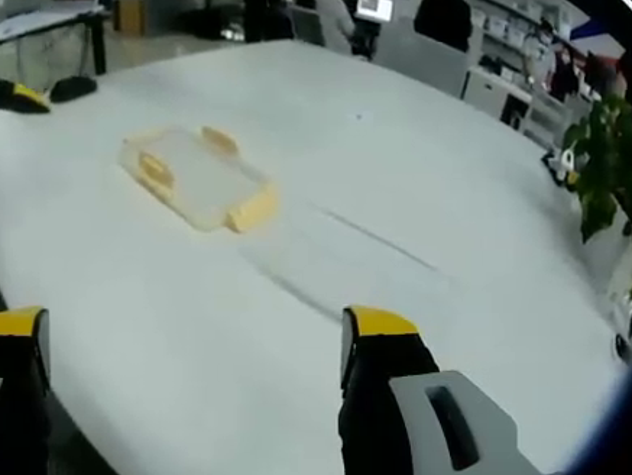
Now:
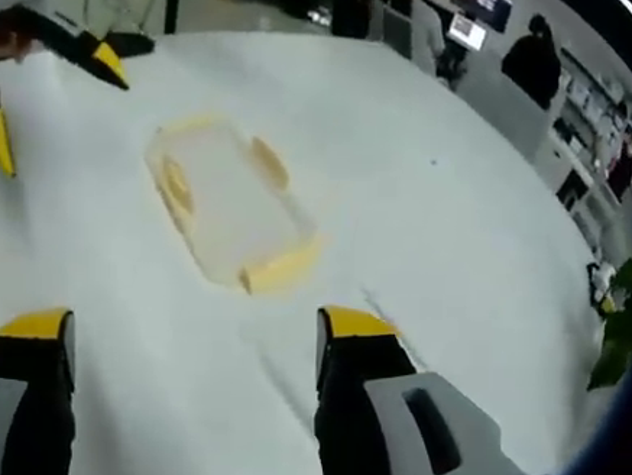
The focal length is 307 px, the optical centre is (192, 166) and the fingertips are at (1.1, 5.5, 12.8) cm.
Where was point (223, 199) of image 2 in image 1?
[191, 175]
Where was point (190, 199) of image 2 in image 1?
[168, 175]
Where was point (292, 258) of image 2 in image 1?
[259, 203]
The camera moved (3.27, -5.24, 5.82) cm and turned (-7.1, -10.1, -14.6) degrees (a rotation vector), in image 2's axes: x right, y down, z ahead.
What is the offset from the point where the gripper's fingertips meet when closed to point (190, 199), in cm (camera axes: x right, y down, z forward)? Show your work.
Same point in image 1: (168, 175)
Lens distortion: small
Without the rotation = (168, 175) rotated by (7.1, 10.1, 14.6) degrees = (225, 138)
Disparity in y = 138 − 199 = -61 px
Pixels from centre = 138 − 166 = -28 px
Depth = (focal length × move down − pixels from centre × move ahead) ÷ disparity = (307 × (-5.24) − (-28) × 5.82) ÷ (-61) = (-1608.68 − (-162.96)) ÷ (-61) = -1445.72 ÷ (-61) = 23.7 cm
Right of the camera = (x − centre x) × depth ÷ focal length = (190 − 192) × 23.7 ÷ 307 = -0.2 cm
Down from the camera = (y − centre y) × depth ÷ focal length = (199 − 166) × 23.7 ÷ 307 = 2.5 cm
From the fingertips = (right, down, depth) − fingertips = (-0.2, 2.5, 23.7) − (1.1, 5.5, 12.8) = (-1.3, -3.0, 10.9) cm
Would the fingertips close on that exact spot? no
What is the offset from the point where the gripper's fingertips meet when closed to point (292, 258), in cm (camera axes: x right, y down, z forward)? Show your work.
Same point in image 1: (259, 203)
Lens distortion: too large to triangulate
Depth ≈ 22.9 cm
Right of the camera ≈ 8.0 cm
Down from the camera ≈ 7.4 cm
From the fingertips = (right, down, depth) − fingertips = (8.0, 7.4, 22.9) − (1.1, 5.5, 12.8) = (6.9, 1.9, 10.1) cm
Would the fingertips close on that exact spot? no
